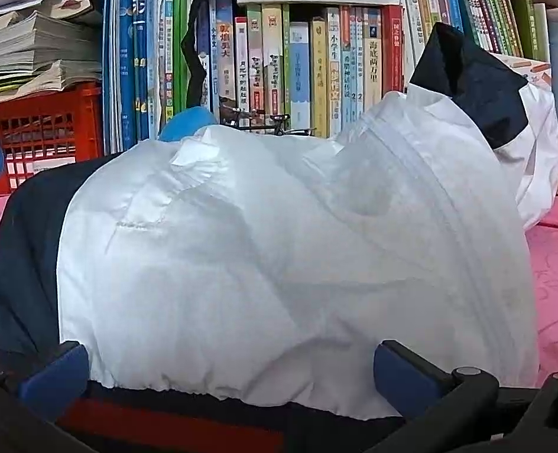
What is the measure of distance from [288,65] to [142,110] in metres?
0.185

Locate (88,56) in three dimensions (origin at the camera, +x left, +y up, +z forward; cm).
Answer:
(23.0, 21.4, 48.4)

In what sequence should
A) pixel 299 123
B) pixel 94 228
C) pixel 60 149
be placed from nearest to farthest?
1. pixel 94 228
2. pixel 60 149
3. pixel 299 123

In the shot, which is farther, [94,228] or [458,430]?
[94,228]

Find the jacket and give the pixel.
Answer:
[284, 261]

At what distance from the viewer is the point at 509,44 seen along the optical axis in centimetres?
54.6

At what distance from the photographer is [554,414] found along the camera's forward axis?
0.252 feet

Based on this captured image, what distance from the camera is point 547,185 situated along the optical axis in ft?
1.141

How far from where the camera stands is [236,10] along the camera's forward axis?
1.613ft

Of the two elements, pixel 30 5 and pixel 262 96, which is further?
pixel 262 96

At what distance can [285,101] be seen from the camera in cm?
53.5

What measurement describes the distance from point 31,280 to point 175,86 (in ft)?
1.266

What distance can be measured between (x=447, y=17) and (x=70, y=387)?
2.024 ft

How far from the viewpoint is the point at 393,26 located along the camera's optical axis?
0.477 m

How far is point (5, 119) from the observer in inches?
17.76

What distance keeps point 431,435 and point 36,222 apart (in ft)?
0.562

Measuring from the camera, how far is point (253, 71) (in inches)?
20.40

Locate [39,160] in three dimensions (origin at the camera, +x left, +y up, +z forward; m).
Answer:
(0.285, 0.082, 0.474)

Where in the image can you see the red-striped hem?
[171, 429]
